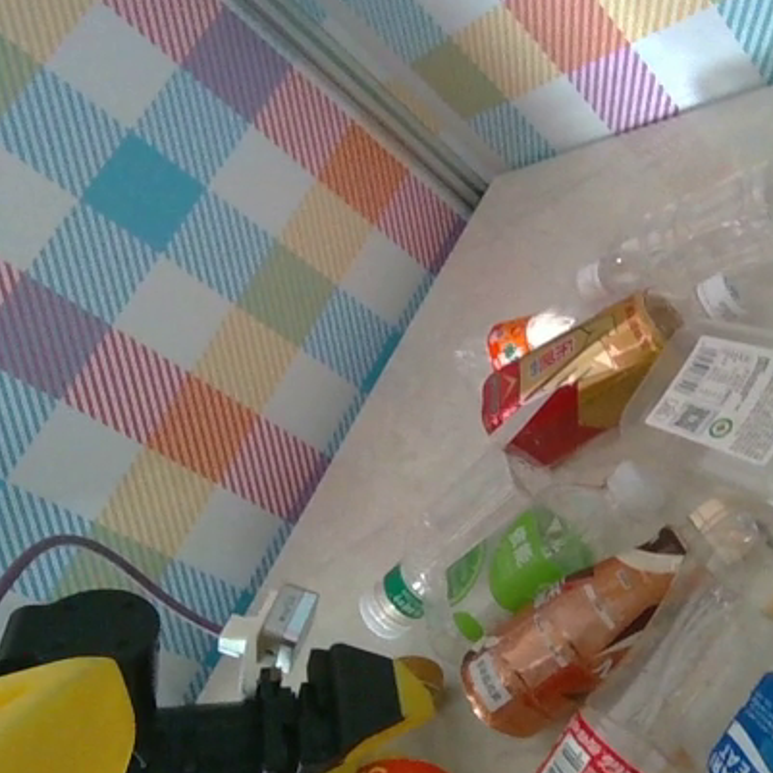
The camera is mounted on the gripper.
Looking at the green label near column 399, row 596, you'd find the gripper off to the right in this shot.
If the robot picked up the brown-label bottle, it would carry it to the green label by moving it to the left in the frame.
